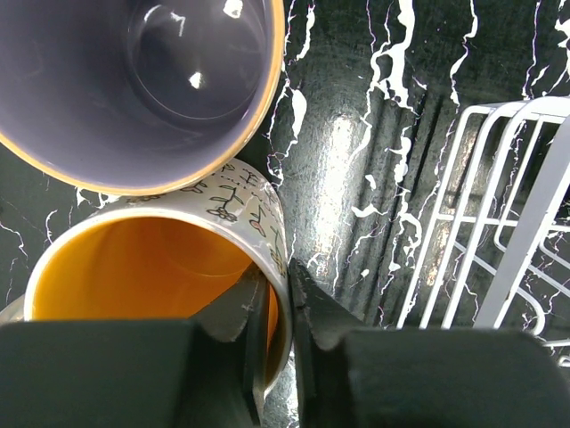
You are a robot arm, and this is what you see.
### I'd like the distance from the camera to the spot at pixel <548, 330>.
The camera is 27.4 cm from the spot at pixel <548, 330>.

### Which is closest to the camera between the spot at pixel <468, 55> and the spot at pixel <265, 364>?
That's the spot at pixel <265, 364>.

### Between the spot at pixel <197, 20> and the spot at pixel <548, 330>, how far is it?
Somewhere around 33.5 cm.

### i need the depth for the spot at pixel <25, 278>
About 24.3 cm.

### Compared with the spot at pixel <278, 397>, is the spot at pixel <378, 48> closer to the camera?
Yes.

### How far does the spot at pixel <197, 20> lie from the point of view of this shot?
Roughly 18.3 cm from the viewpoint.

